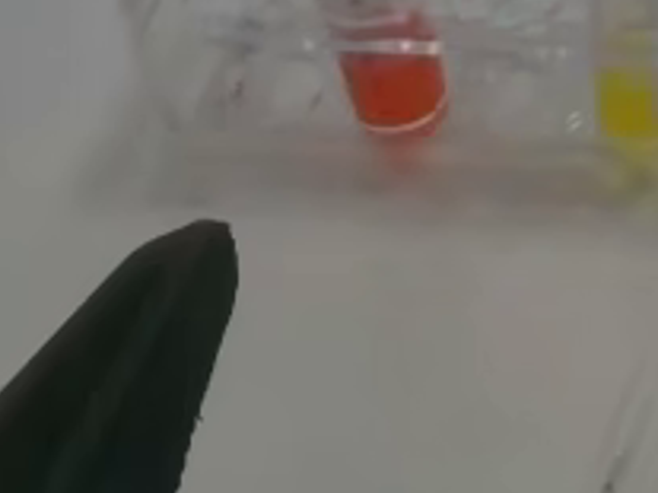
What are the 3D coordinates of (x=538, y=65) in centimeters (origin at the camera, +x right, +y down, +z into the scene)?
(6.3, -5.4, 30.8)

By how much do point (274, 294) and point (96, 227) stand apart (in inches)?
2.82

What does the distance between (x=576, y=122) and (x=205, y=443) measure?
0.15 metres

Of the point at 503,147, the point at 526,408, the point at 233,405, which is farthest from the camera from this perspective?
the point at 503,147

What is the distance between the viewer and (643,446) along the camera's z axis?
25.3 centimetres

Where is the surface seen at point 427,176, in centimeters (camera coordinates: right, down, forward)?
(3.2, -2.2, 32.7)

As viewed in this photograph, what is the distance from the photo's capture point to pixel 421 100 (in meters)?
0.29

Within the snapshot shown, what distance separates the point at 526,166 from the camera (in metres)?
0.32

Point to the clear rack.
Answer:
[513,71]

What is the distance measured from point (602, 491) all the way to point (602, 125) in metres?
0.10

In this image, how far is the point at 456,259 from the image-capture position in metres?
0.30

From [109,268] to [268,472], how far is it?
0.311 feet

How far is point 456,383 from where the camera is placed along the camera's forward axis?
0.28 m

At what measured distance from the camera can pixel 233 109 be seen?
0.37 m

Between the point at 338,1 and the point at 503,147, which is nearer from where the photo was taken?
the point at 338,1

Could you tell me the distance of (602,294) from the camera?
0.936 ft

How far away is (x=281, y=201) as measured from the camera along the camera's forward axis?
33.7cm

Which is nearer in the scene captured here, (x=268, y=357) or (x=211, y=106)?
(x=268, y=357)
